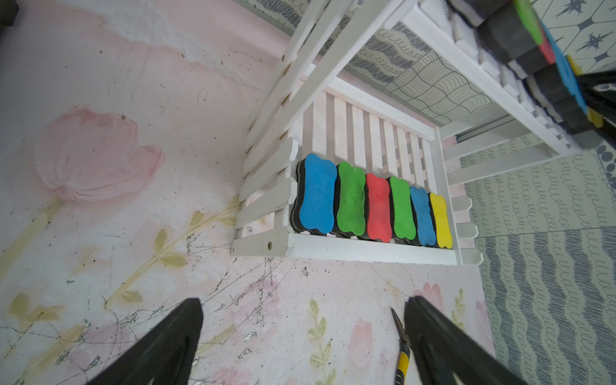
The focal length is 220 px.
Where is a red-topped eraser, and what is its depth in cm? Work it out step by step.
Location: (377, 186)
Endpoints: (376, 240), (380, 178)
Apparent span = sqrt((380 - 376)**2 + (240 - 178)**2) = 62 px
Physical span ~ 6.8 cm
Depth = focal length * physical span / apparent span = 220 * 6.8 / 62 = 24.1 cm
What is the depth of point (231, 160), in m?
0.328
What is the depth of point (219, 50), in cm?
36.4
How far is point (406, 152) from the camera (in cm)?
33.2
